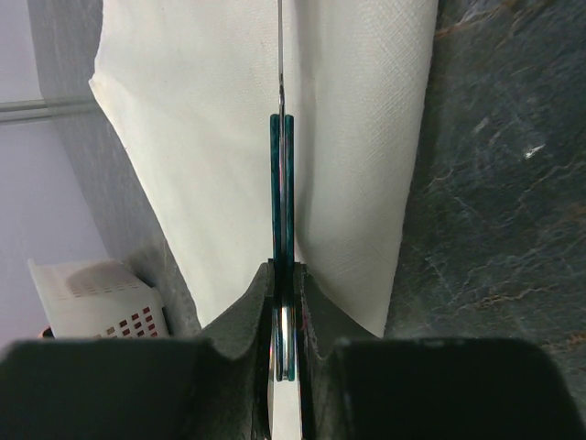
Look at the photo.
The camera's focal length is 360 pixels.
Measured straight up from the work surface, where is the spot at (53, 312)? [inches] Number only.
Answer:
4.0
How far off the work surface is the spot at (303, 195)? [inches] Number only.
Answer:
0.0
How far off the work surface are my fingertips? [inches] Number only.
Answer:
0.8
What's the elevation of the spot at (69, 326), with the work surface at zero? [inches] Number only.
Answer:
3.7
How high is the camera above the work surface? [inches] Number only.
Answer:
3.9
